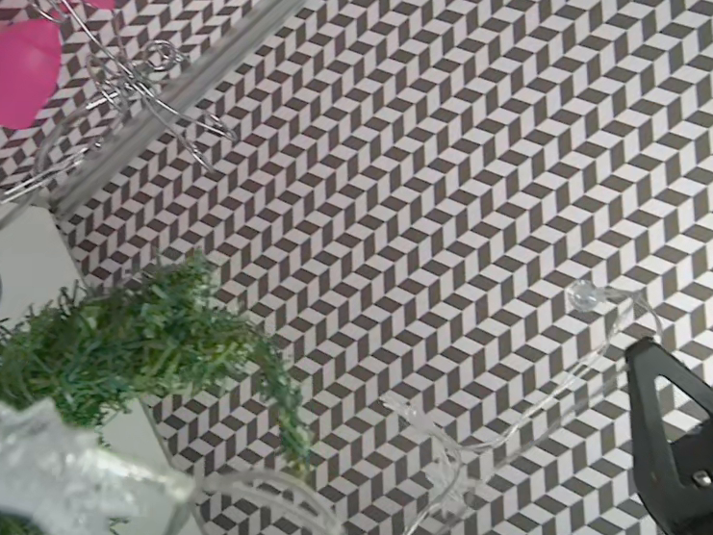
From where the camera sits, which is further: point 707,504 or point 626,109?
point 626,109

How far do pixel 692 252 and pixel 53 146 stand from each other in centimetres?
84.5

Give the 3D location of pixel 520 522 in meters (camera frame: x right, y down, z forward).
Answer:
(0.190, 0.277, 0.827)

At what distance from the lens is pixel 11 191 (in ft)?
2.964

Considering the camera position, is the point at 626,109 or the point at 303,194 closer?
the point at 626,109

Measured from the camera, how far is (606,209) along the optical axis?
0.801m

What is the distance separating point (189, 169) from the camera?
3.095 ft

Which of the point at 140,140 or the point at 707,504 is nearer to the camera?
the point at 707,504

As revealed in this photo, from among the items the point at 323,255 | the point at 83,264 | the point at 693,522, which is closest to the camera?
the point at 693,522

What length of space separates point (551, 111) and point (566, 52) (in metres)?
0.073

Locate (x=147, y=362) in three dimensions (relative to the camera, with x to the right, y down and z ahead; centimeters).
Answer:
(-8.2, 3.4, 25.3)

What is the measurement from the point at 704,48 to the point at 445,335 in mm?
449

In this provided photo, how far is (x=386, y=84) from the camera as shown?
86.9 centimetres

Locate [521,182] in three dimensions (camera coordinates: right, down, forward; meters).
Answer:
(0.206, -0.105, 0.825)

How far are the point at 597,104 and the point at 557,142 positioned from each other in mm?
64

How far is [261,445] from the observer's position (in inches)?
34.51

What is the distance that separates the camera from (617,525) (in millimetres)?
800

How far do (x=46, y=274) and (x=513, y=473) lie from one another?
0.674 m

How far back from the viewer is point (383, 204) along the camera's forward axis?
0.870 meters

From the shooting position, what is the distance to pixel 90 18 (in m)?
0.738

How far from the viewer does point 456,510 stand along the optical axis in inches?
33.28

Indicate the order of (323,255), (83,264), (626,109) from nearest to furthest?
(626,109)
(323,255)
(83,264)

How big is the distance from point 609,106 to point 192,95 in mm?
574
